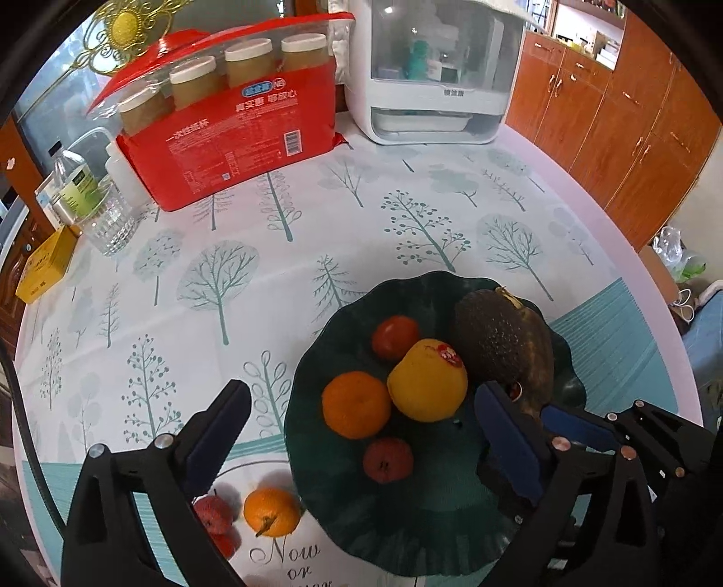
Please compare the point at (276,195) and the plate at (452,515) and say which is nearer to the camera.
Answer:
the plate at (452,515)
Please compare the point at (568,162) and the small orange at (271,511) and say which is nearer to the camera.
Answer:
the small orange at (271,511)
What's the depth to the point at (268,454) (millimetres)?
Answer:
184 mm
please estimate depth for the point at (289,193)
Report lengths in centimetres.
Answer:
32.0 cm
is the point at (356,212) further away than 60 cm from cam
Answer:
no
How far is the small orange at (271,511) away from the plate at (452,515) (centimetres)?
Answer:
12.8 cm
